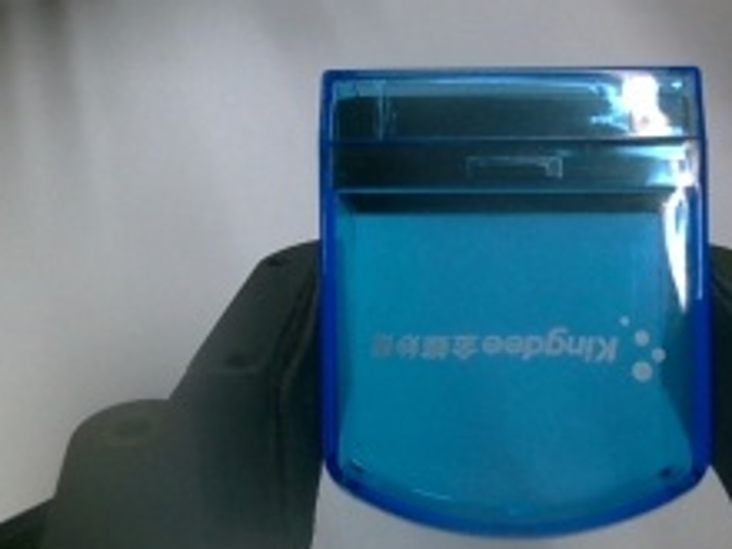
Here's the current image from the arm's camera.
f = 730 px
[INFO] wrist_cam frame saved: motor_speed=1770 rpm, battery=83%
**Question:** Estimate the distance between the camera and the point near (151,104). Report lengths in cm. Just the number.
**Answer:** 28.1

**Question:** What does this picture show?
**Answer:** It shows a see-through blue plastic item, like a small box or holder, between dark gripper parts against a pale background.

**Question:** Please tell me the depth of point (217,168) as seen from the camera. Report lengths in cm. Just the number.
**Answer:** 25.9

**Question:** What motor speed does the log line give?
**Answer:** 1770 rpm

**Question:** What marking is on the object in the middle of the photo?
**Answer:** An upside-down Kingdee logo with dots

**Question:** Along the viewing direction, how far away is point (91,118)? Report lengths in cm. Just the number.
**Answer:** 28.2

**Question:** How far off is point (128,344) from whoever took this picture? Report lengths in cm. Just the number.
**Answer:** 22.8

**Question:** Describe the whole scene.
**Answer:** A translucent blue plastic item with a rounded lower edge and pale lettering fills much of the view. Dark gripper parts are visible on either side of it. The background is a plain, pale grey-white surface with soft shadows.

